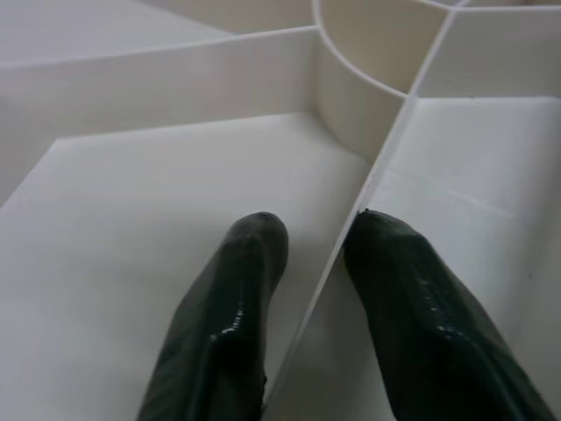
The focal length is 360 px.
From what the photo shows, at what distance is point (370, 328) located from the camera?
78 mm

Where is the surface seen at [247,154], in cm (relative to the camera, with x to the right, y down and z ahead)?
(-1.3, -2.1, 13.1)

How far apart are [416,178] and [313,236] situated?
0.124 ft

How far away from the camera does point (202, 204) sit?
5.07 inches

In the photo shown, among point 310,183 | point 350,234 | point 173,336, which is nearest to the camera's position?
point 173,336

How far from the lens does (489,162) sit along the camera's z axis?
0.114 meters

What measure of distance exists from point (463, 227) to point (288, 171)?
0.193 ft

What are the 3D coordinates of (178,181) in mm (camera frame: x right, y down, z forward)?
(-39, -11, 133)

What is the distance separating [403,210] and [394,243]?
0.137 feet

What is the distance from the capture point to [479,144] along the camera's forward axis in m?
0.117

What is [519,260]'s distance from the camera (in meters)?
0.100

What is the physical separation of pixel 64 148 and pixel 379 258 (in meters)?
0.142

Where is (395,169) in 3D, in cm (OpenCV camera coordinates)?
(3.6, -1.3, 11.4)

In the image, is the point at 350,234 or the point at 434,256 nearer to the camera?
the point at 434,256

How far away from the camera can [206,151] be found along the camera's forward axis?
13.4 centimetres

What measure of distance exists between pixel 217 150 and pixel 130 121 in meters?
0.039

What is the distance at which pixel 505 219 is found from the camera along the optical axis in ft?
0.348

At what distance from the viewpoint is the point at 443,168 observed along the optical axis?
0.374 ft

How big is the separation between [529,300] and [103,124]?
6.18 inches

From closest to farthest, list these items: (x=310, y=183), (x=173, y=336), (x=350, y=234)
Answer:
(x=173, y=336) → (x=350, y=234) → (x=310, y=183)

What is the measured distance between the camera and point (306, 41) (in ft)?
0.414

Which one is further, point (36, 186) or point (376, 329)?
point (36, 186)
